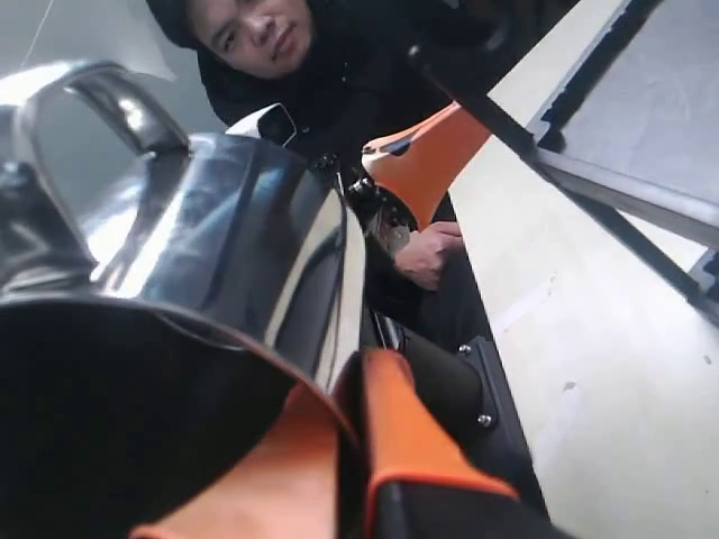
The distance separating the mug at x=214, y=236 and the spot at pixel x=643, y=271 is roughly 40.3 cm.
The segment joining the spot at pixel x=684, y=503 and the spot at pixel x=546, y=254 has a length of 25.0 cm.
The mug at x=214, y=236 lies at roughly 9.9 cm from the camera.
